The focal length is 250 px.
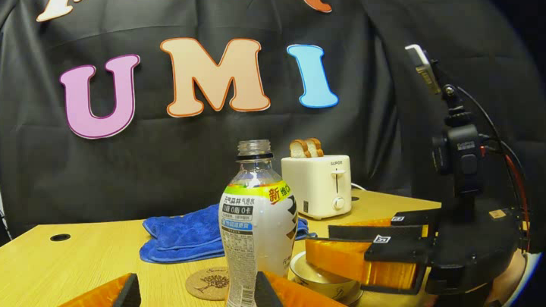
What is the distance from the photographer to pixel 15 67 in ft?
1.347

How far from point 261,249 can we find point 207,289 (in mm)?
167

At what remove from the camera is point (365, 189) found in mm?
961

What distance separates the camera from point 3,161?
38.7 cm

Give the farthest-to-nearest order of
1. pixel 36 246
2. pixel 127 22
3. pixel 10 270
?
pixel 127 22 > pixel 36 246 > pixel 10 270

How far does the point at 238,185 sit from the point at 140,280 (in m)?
0.258

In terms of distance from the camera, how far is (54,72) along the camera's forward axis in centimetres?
51.0

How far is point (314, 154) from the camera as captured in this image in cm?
66.9

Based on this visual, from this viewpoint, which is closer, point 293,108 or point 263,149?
point 263,149

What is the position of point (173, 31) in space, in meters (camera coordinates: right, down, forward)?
(-0.310, -0.502, 0.707)

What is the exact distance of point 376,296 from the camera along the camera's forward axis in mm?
222

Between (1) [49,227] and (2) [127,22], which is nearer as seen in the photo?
(1) [49,227]

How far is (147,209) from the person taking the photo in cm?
65.0

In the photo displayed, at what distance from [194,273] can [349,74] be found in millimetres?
974

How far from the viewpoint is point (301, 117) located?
33.85 inches

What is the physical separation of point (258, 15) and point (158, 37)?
16.59 inches

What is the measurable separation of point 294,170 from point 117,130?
1.783ft

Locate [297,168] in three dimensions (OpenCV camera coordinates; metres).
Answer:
(0.067, 0.045, 0.652)

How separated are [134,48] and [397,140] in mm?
1151

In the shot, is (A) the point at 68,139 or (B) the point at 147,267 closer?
(B) the point at 147,267

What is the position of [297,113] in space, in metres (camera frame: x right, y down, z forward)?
(0.093, -0.161, 0.857)

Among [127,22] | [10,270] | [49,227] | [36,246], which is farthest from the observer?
[127,22]

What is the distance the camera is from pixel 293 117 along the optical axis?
0.853 m
